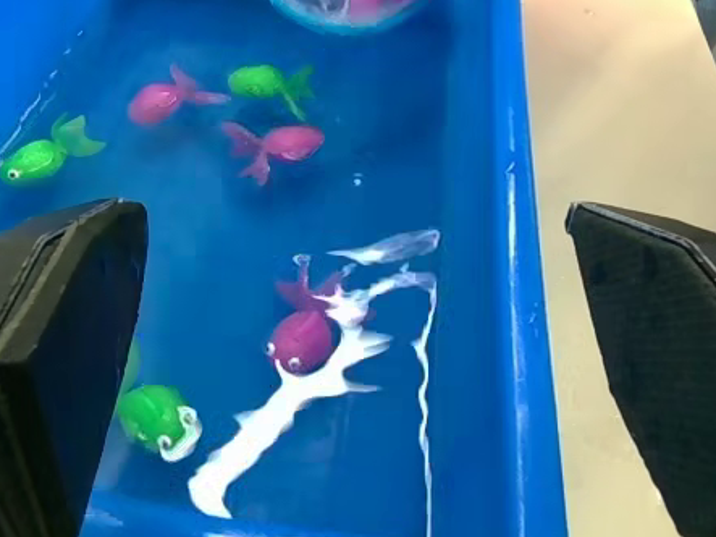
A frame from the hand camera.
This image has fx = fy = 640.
How far is the tub at pixel x=519, y=353 from me, looking through this camera? No need to be exact. Maybe 14 centimeters.
Tell me how far it is between the point at x=209, y=500 and the point at x=176, y=118. No need to be exact. The distance is about 15 centimeters.
What's the distance between the point at x=482, y=52 and the tub at pixel x=519, y=353? No need to be exact. About 12 centimeters apart.
